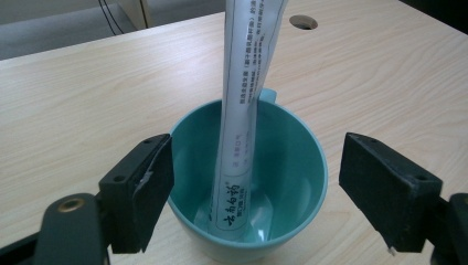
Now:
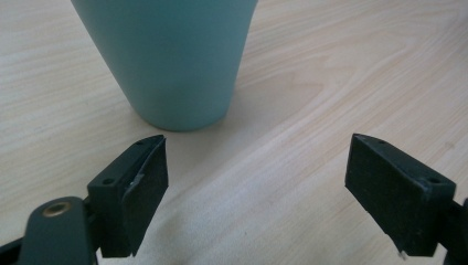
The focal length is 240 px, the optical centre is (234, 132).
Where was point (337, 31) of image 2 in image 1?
hidden
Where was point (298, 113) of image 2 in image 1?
[326, 244]
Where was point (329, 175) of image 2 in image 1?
out of view
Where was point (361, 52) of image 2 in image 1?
hidden
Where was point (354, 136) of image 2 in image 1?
on the gripper
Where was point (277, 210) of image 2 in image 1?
out of view
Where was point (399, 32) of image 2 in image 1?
[422, 148]
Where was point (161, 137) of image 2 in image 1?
on the gripper
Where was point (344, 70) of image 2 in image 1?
hidden
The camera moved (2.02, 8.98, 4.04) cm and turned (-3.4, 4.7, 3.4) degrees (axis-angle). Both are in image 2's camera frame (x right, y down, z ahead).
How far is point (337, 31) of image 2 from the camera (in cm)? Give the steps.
In image 1: hidden, so can't triangulate
Depth by eye ~ 22.9 cm
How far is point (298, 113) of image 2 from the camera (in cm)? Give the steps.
In image 1: (326, 244)
Lens distortion: small
Corrected for the turn = (326, 244) rotated by (3.4, -4.7, -3.4) degrees = (308, 220)
Parallax in y = 220 - 113 = 107 px
Pixels from centre = 220 - 132 = 88 px
Depth = (focal length * move down - pixels from centre * move ahead) / parallax = (240 * 8.98 - 88 * 4.04) / 107 = (2155.2 - 355.52) / 107 = 1799.68 / 107 = 16.8 cm
